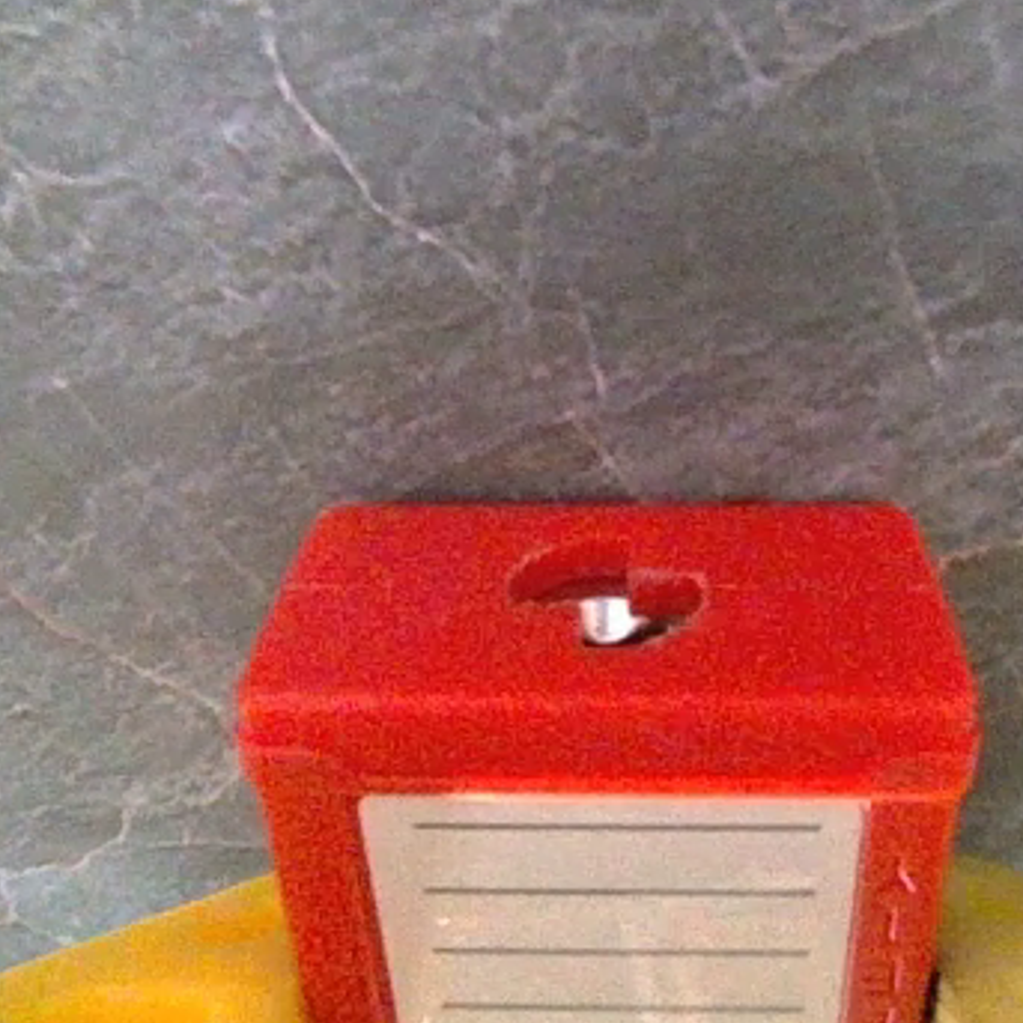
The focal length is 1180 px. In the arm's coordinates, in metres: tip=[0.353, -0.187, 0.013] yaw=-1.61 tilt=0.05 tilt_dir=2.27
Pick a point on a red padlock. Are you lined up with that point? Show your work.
Red padlock: pixel (609, 860)
Going straight down, the gripper lands at: (632, 908)
Error right in the image ≈ 0.000 m
Error up in the image ≈ 0.026 m
Image right, in the arm's axes = (cos(yaw), sin(yaw)) = (cos(-1.61), sin(-1.61)) = (-0.039, -0.999)
Image up, in the arm's axes = (-sin(yaw), cos(yaw)) = (0.999, -0.039)
Move = error right × image right + error up × image up = 0.000 × (-0.039, -0.999) + 0.026 × (0.999, -0.039) = (0.026, -0.001) m
Target = tip + move = (0.353, -0.187) + (0.026, -0.001) = (0.379, -0.188) m
Length of the move = √(0.026² + (-0.001)²) = 0.026 m
Lined up (within 0.02 m)? 0.026 ≥ 0.02, so no
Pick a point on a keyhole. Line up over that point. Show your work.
Keyhole: pixel (609, 595)
Going straight down, the gripper lands at: (632, 908)
Error right in the image ≈ 0.000 m
Error up in the image ≈ 0.034 m
Image right, in the arm's axes = (cos(yaw), sin(yaw)) = (cos(-1.61), sin(-1.61)) = (-0.039, -0.999)
Image up, in the arm's axes = (-sin(yaw), cos(yaw)) = (0.999, -0.039)
Move = error right × image right + error up × image up = 0.000 × (-0.039, -0.999) + 0.034 × (0.999, -0.039) = (0.034, -0.001) m
Target = tip + move = (0.353, -0.187) + (0.034, -0.001) = (0.387, -0.188) m
Length of the move = √(0.034² + (-0.001)²) = 0.034 m
Lined up before moving (within 0.02 m)? 0.034 ≥ 0.02, so no
